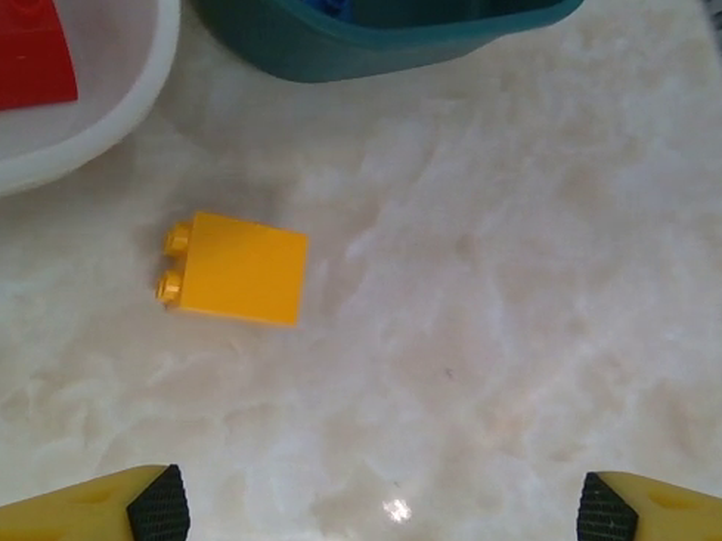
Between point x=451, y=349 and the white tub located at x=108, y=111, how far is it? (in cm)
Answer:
17.0
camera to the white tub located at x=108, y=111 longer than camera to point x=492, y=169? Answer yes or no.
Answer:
no
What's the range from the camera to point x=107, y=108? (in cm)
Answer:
15.1
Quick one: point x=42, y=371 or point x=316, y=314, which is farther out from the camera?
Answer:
point x=316, y=314
